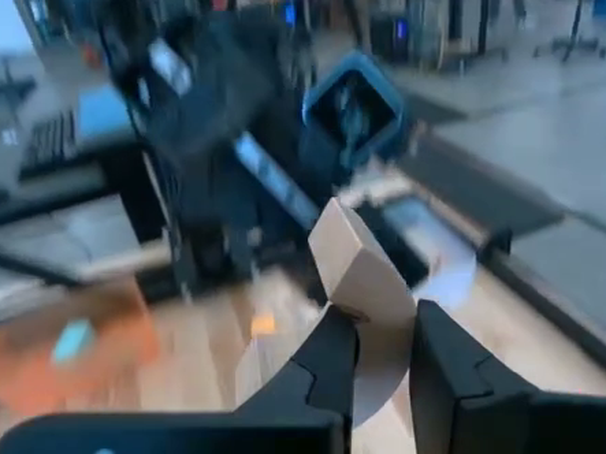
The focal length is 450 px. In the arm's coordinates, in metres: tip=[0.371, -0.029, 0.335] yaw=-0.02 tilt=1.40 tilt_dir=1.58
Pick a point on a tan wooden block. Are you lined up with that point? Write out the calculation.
Tan wooden block: pixel (359, 267)
Going straight down, the gripper lands at: (366, 324)
Offset right in the picture ≈ 0.000 m
Offset up in the picture ≈ -0.003 m
Picture right, in the arm's axes = (cos(yaw), sin(yaw)) = (cos(-0.02), sin(-0.02)) = (1.000, -0.020)
Picture up, in the arm's axes = (-sin(yaw), cos(yaw)) = (0.020, 1.000)
Move = offset right × picture right + offset up × picture up = 0.000 × (1.000, -0.020) + (-0.003) × (0.020, 1.000) = (0.000, -0.003) m
Goal = tip + move = (0.371, -0.029) + (0.000, -0.003) = (0.371, -0.032) m
Length of the move = √(0.000² + (-0.003)²) = 0.003 m
Lined up (within 0.02 m)? 0.003 < 0.02, so yes
